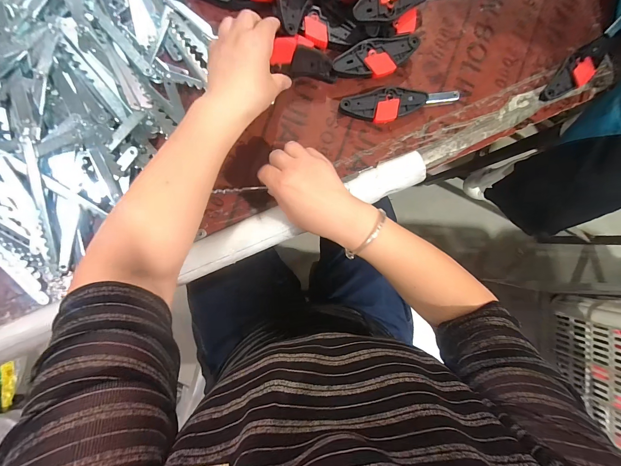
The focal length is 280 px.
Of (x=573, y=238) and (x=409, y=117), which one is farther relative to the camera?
(x=573, y=238)

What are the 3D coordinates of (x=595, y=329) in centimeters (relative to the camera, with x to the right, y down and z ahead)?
(68.8, 23.4, 67.2)

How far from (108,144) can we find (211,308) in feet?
0.992

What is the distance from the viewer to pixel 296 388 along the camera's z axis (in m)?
0.235

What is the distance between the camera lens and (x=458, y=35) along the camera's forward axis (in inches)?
16.67

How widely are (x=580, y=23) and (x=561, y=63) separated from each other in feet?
0.243

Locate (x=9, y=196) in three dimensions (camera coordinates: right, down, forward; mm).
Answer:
(-354, -43, 341)

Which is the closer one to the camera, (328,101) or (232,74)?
(232,74)

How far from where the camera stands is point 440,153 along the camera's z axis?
1.354 feet

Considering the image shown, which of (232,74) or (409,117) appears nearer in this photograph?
(232,74)

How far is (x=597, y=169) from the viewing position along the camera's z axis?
1.462 feet

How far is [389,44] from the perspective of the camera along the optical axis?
38.9 cm

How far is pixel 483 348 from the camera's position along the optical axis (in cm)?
26.9

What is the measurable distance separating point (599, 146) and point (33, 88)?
2.479 feet

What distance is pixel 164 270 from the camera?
27.4 cm

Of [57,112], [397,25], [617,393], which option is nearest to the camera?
[57,112]

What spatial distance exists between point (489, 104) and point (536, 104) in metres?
0.073

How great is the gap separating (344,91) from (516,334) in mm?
363

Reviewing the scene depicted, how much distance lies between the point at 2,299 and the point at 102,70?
0.984 feet

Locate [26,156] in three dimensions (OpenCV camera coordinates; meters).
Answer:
(-0.324, -0.087, 0.330)

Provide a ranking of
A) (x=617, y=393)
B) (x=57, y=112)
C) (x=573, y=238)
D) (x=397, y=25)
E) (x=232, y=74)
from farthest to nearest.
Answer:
(x=573, y=238) > (x=617, y=393) > (x=397, y=25) > (x=57, y=112) > (x=232, y=74)

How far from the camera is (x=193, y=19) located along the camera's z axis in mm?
380

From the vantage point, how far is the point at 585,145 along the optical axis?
1.494ft
